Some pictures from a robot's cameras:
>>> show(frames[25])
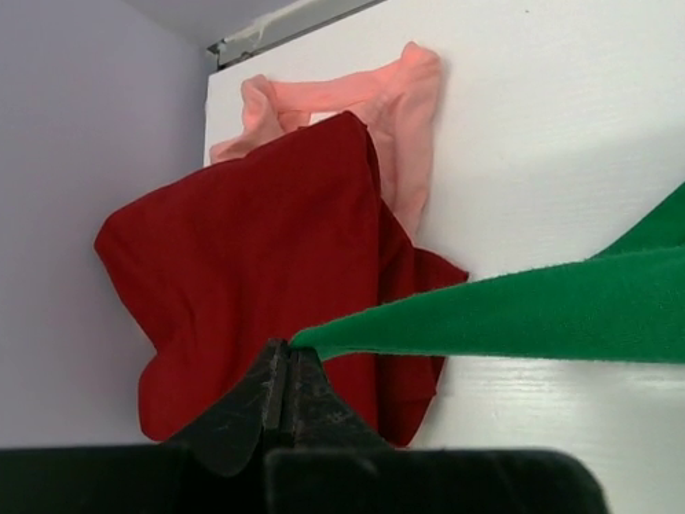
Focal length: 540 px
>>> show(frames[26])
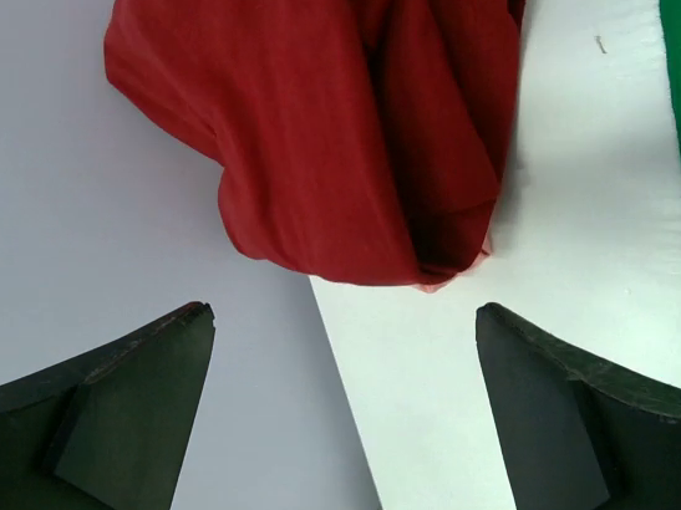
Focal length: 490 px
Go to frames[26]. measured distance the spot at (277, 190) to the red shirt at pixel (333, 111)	3.3 in
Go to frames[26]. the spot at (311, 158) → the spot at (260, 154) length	2.1 in
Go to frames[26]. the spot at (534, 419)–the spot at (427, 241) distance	5.3 in
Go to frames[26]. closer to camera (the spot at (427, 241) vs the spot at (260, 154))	the spot at (427, 241)
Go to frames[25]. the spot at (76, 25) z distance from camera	17.6 in
